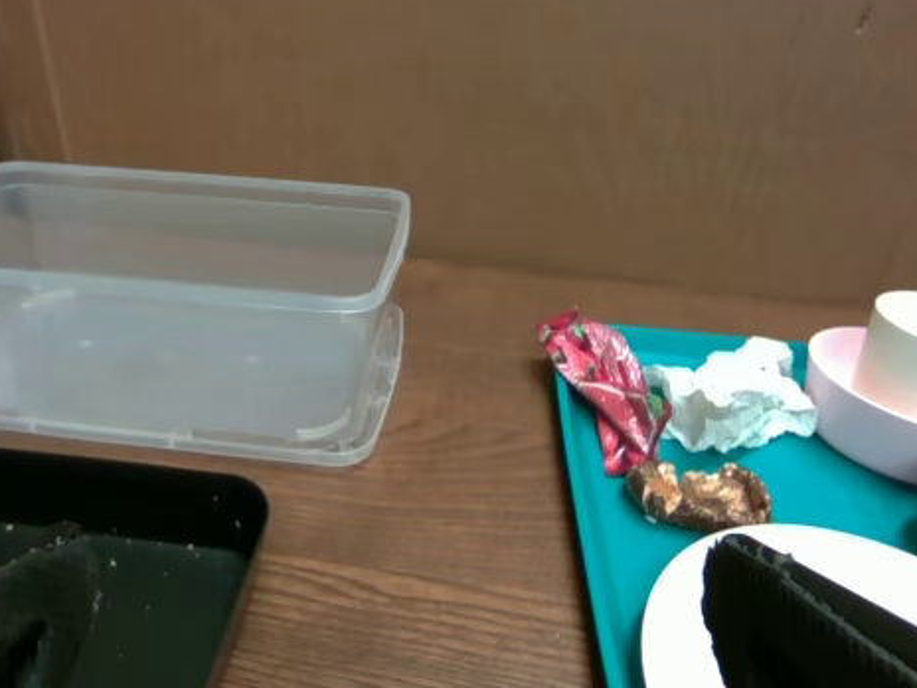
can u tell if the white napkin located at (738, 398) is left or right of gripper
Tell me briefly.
Right, I think.

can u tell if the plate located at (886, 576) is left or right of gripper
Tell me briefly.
Right, I think.

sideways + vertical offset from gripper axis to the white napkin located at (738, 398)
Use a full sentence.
It's 19.1 centimetres to the right and 12.1 centimetres down in the gripper's frame.

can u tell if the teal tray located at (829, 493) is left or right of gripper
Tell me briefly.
Right, I think.

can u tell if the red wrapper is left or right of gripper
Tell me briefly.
Right, I think.

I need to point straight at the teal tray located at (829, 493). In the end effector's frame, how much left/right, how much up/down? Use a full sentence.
The gripper should go 23.8 centimetres to the right and 16.4 centimetres down.

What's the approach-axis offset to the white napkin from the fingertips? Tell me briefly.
Looks like 24.1 centimetres.

